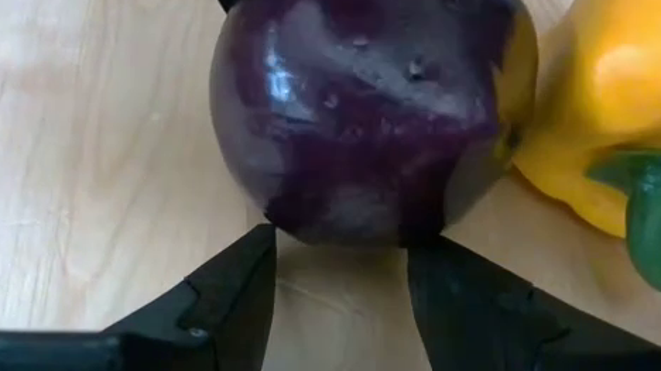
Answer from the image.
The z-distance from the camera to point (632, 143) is 9.9 centimetres.
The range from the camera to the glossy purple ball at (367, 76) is 6.7 centimetres.
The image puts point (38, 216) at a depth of 10.6 centimetres.
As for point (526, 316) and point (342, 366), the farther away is point (342, 366).
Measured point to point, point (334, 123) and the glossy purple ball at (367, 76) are 0.8 centimetres apart.
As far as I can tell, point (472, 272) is 8.2 centimetres from the camera.
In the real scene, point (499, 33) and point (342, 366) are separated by 7.8 centimetres, point to point.
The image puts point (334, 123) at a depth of 6.8 centimetres.
